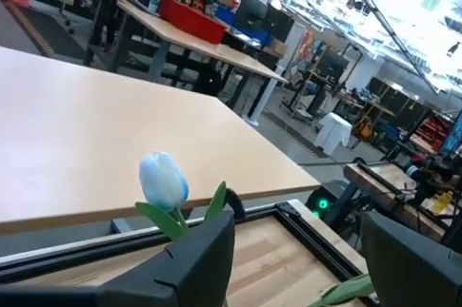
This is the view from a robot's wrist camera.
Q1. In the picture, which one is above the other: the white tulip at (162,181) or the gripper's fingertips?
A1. The white tulip at (162,181).

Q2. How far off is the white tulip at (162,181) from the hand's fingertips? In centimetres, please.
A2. About 15.1 centimetres.

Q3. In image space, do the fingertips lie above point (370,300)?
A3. Yes.

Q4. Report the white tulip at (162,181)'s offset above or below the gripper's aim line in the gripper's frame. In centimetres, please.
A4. Down by 2.8 centimetres.

